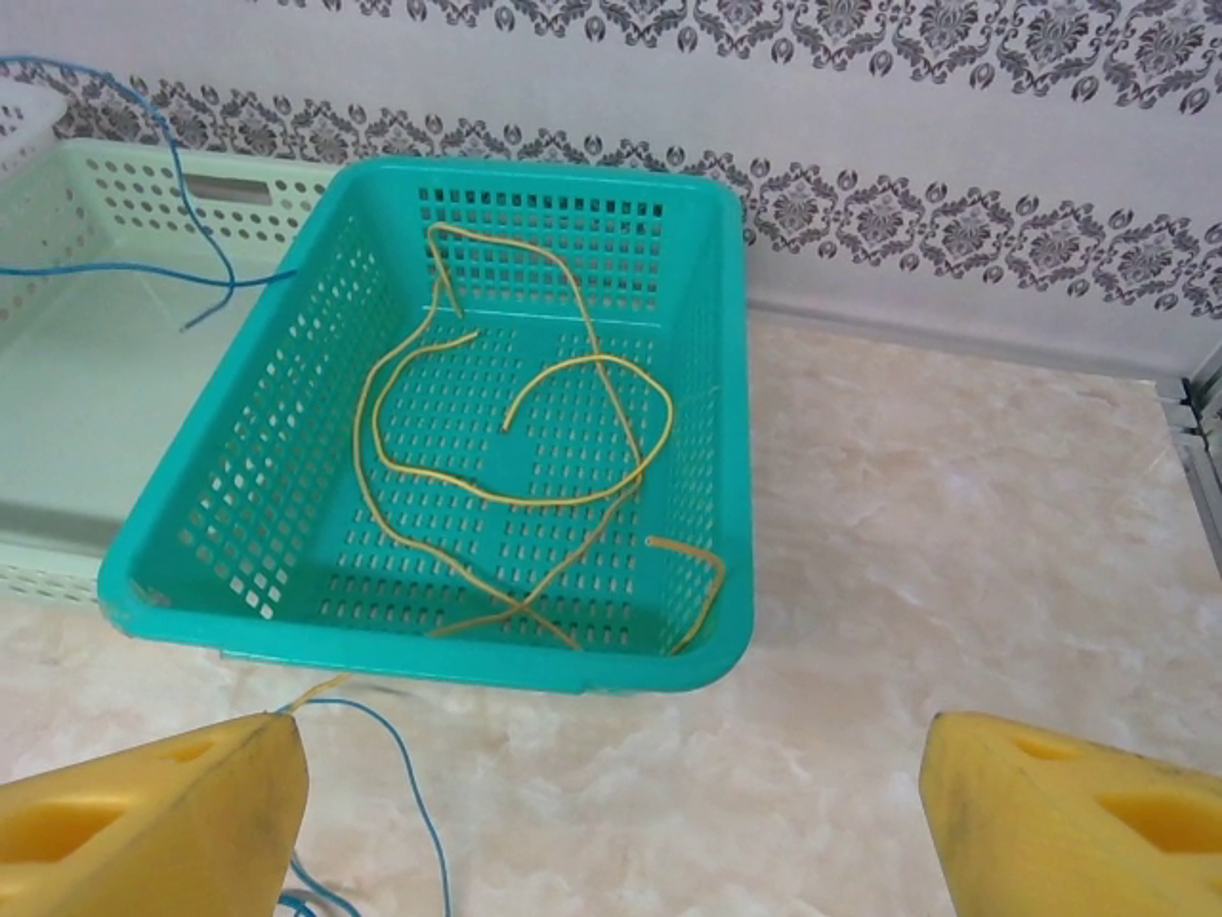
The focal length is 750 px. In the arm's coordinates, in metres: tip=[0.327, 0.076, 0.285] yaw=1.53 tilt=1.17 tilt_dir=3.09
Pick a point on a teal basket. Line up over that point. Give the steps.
Teal basket: at (230, 554)
Spot straight below the gripper: below the picture
Error right in the picture ≈ -0.181 m
Error up in the picture ≈ 0.170 m
Picture right, in the arm's axes = (cos(yaw), sin(yaw)) = (cos(1.53), sin(1.53)) = (0.041, 0.999)
Picture up, in the arm's axes = (-sin(yaw), cos(yaw)) = (-0.999, 0.041)
Move = error right × picture right + error up × picture up = -0.181 × (0.041, 0.999) + 0.170 × (-0.999, 0.041) = (-0.177, -0.174) m
New position = tip + move = (0.327, 0.076) + (-0.177, -0.174) = (0.150, -0.098) m
Distance to move = √((-0.177)² + (-0.174)²) = 0.248 m
Lined up already (within 0.02 m)? 0.248 ≥ 0.02, so no
